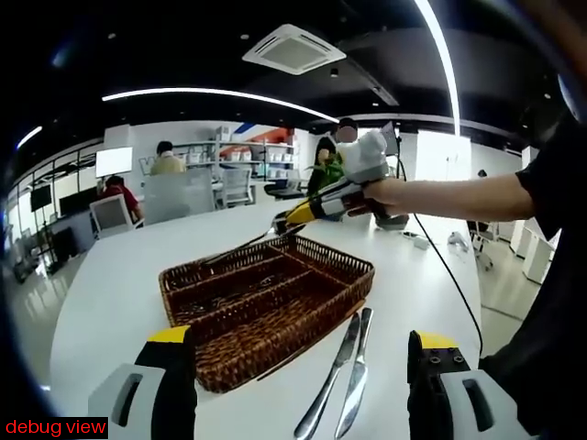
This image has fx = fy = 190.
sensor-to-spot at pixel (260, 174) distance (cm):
357
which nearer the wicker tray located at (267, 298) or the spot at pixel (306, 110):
wicker tray located at (267, 298)
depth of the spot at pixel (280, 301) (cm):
30
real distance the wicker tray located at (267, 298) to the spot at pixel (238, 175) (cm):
262
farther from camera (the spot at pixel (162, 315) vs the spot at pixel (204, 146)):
spot at pixel (204, 146)
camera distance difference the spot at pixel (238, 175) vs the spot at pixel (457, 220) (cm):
150
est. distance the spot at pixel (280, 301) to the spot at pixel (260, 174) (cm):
363
